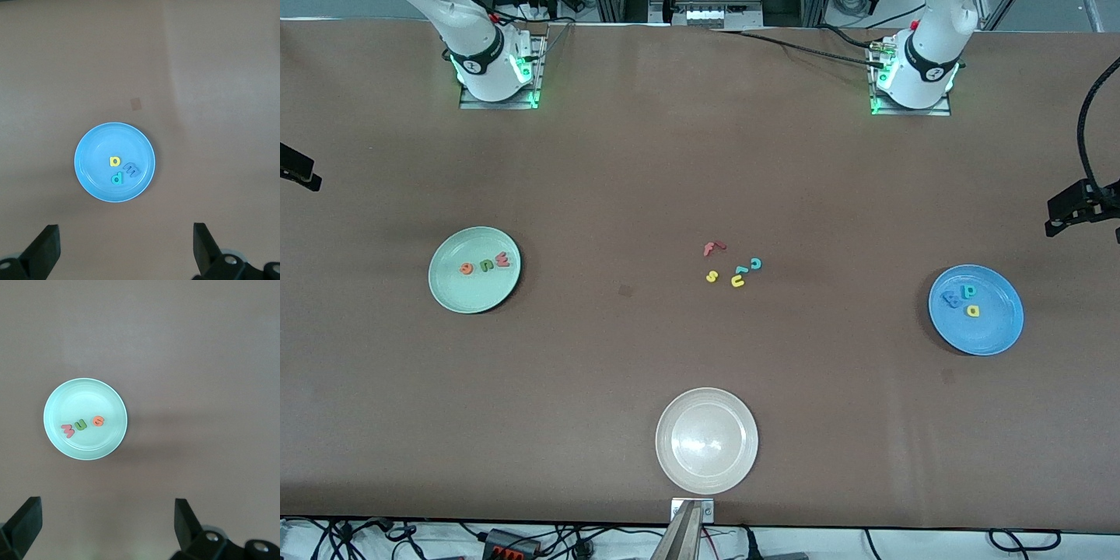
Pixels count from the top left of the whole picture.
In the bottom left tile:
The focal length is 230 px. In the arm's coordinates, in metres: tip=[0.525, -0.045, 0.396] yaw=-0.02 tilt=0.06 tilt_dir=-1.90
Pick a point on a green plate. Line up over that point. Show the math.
Green plate: at (88, 399)
Where the gripper would land: (122, 417)
Gap right in the image ≈ -0.082 m
Gap up in the image ≈ 0.042 m
Image right, in the arm's axes = (cos(yaw), sin(yaw)) = (cos(-0.02), sin(-0.02)) = (1.000, -0.020)
Image up, in the arm's axes = (-sin(yaw), cos(yaw)) = (0.020, 1.000)
Move = gap right * image right + gap up * image up = -0.082 * (1.000, -0.020) + 0.042 * (0.020, 1.000) = (-0.081, 0.044) m
Goal = tip + move = (0.525, -0.045) + (-0.081, 0.044) = (0.444, -0.001) m
Distance to move = sqrt((-0.081)^2 + 0.044^2) = 0.092 m
Lined up before moving (within 0.02 m)? 0.092 >= 0.02, so no
